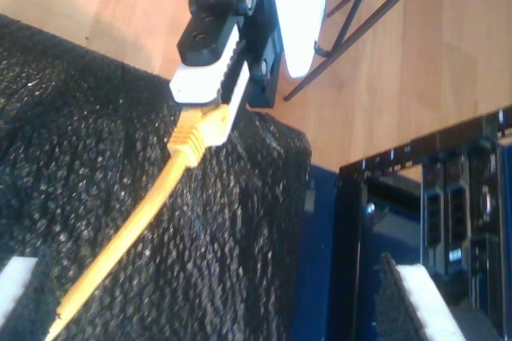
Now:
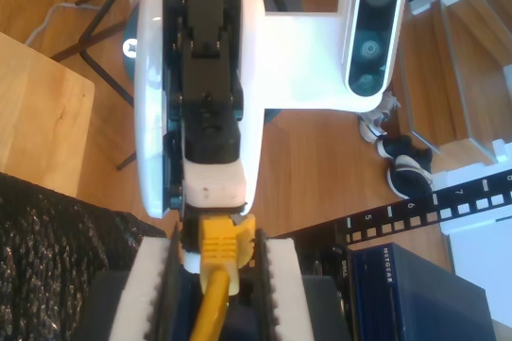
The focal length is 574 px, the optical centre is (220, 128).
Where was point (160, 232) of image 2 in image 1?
[299, 132]
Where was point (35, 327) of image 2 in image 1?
[179, 205]
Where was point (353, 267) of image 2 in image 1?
[503, 159]
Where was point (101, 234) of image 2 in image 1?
[239, 130]
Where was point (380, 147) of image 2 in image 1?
out of view
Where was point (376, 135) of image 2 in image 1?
out of view
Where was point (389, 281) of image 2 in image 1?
out of view
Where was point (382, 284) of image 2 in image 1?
out of view
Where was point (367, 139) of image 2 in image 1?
out of view
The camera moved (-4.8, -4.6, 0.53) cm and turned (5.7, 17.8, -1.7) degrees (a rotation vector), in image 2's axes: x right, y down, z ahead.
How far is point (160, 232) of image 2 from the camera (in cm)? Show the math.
In image 1: (299, 132)
Lens distortion: small
Corrected for the turn = (299, 132) rotated by (-5.7, -17.8, 1.7) degrees = (118, 190)
Parallax in x = 118 − 160 = -42 px
Pixels from centre = 118 − 220 = -102 px
Depth = (focal length × move right − pixels from centre × move ahead) / parallax = (574 × (-4.8) − (-102) × 0.53) / (-42) = (-2755.2 − (-54.06)) / (-42) = -2701.14 / (-42) = 64.3 cm
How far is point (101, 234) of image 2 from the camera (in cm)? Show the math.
In image 1: (239, 130)
Lens distortion: small
Corrected for the turn = (239, 130) rotated by (-5.7, -17.8, 1.7) degrees = (55, 187)
Parallax in y = 187 − 234 = -47 px
Pixels from centre = 187 − 128 = 59 px
Depth = (focal length × move down − pixels from centre × move ahead) / parallax = (574 × (-4.6) − 59 × 0.53) / (-47) = (-2640.4 − 31.27) / (-47) = -2671.67 / (-47) = 56.8 cm
